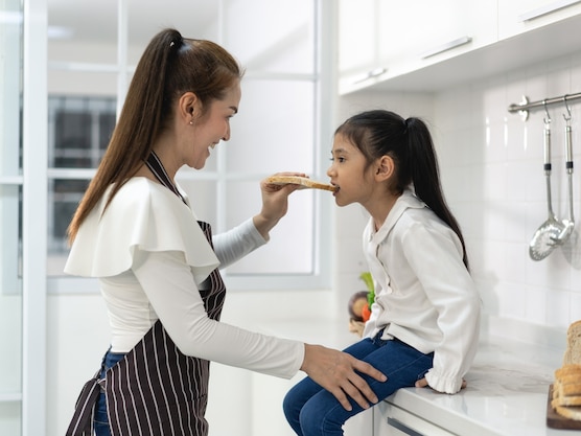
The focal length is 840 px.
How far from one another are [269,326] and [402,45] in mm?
977

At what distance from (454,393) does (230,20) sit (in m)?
1.74

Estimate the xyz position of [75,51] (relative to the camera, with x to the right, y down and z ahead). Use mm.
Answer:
(-707, -547, 2761)

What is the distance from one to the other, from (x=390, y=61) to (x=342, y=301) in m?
0.90

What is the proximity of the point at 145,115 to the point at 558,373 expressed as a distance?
85 centimetres

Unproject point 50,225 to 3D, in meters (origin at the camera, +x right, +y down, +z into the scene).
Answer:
(-0.84, 0.03, 2.92)

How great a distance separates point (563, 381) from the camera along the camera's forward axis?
138cm

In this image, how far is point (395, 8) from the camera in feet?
8.04

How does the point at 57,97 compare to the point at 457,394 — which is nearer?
the point at 457,394

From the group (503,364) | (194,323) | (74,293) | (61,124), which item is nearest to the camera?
(194,323)

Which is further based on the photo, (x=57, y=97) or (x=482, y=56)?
(x=57, y=97)

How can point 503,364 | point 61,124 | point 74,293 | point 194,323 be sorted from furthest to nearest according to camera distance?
point 61,124 → point 74,293 → point 503,364 → point 194,323

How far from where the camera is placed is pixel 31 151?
105 inches

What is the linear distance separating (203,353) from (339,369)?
0.89 feet

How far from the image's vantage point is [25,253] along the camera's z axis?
266cm

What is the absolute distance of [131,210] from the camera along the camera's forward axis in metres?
1.41

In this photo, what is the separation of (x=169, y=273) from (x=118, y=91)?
1.51 metres

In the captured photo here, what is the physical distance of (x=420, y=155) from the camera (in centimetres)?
177

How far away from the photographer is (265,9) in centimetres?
300

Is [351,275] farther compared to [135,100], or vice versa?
[351,275]

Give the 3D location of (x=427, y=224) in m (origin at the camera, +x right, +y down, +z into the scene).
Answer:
(0.27, 0.01, 1.65)

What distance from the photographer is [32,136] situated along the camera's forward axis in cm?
267

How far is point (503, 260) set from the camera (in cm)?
249
